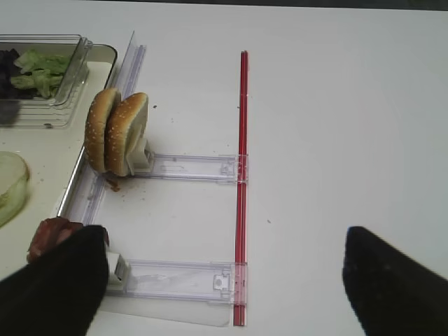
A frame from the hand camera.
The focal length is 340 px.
distance left right from fingers to the red strip near [240, 237]? Right by 1.7 centimetres
Ignoring left-right and up-down, how far ahead of the fingers along the tool axis is the red strip near [240, 237]? Approximately 20.2 centimetres
